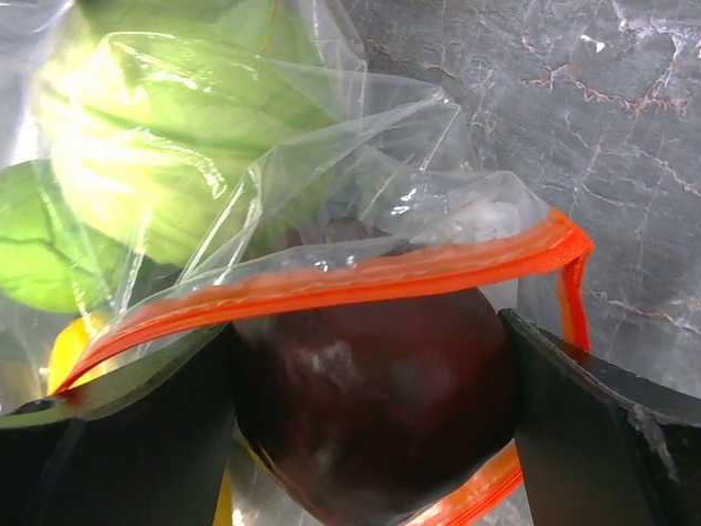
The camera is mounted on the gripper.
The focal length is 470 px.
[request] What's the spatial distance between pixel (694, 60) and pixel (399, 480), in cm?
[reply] 15.9 centimetres
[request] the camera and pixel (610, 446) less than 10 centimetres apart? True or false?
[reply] True
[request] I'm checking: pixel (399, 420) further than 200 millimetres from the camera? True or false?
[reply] False
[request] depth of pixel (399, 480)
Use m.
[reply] 0.106 metres
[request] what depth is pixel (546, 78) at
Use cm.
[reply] 16.7 centimetres
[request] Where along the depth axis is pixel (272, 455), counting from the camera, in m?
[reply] 0.117 metres
